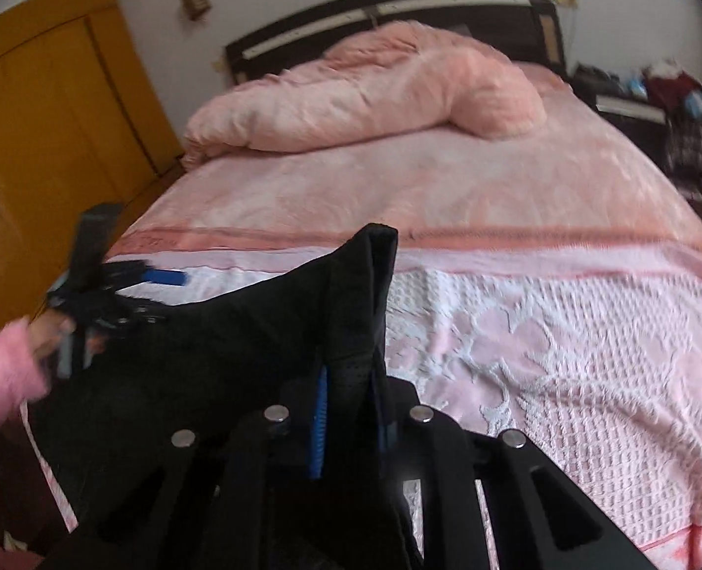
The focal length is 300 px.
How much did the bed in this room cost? I can't tell the bed's price from a photo.
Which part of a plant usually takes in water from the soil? The roots
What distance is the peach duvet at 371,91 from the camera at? From the lens, the peach duvet at 371,91 is about 688 millimetres away.
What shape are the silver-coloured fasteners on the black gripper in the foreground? They look round.
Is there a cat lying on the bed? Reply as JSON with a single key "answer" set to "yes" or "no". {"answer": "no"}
